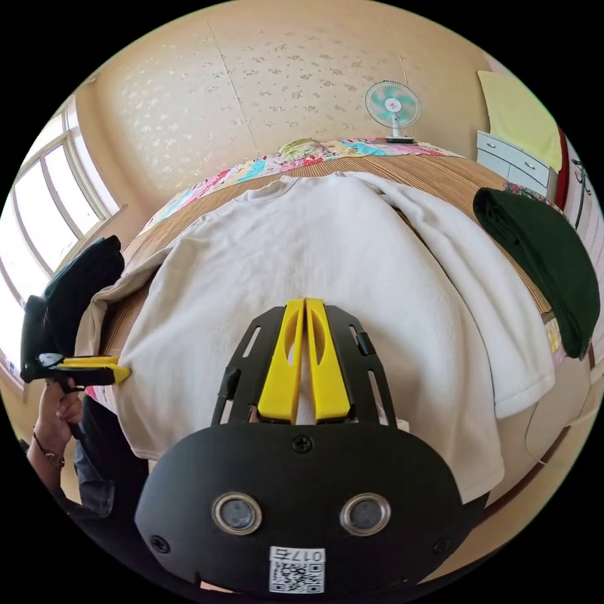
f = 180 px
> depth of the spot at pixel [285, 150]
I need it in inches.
~38.3 in
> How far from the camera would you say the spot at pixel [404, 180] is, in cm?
~39.3 cm
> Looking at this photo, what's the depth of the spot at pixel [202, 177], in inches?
~48.9 in
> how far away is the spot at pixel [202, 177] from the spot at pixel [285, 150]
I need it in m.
~0.876 m
